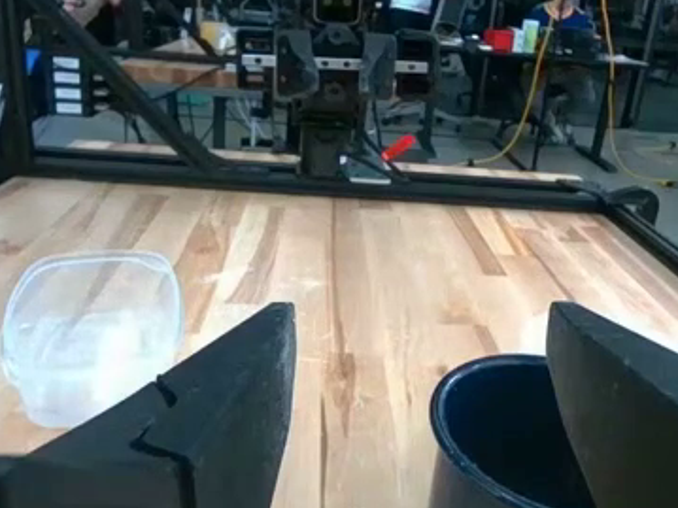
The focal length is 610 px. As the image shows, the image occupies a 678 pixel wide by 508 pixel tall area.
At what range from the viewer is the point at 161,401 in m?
0.070

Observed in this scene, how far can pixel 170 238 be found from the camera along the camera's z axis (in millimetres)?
595

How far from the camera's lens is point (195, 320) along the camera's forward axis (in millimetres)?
463

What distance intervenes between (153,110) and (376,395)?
47.0cm

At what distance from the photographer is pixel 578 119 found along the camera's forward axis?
421.7cm

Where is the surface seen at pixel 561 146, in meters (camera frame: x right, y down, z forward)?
(1.639, -0.792, 4.382)

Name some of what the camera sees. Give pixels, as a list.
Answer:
- mug (518,463)

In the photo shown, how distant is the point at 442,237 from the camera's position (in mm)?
651

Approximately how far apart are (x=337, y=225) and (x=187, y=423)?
594mm

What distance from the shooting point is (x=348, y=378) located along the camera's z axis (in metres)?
0.405

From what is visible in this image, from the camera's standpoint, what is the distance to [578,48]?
3.739m

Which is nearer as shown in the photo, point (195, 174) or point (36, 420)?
point (36, 420)

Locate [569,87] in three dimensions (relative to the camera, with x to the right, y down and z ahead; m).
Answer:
(1.591, -1.148, 4.093)

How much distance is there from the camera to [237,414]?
73 mm

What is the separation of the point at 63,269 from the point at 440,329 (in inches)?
11.05

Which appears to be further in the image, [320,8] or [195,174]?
[195,174]

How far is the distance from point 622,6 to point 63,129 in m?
4.187

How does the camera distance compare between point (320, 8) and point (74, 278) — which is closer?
point (74, 278)
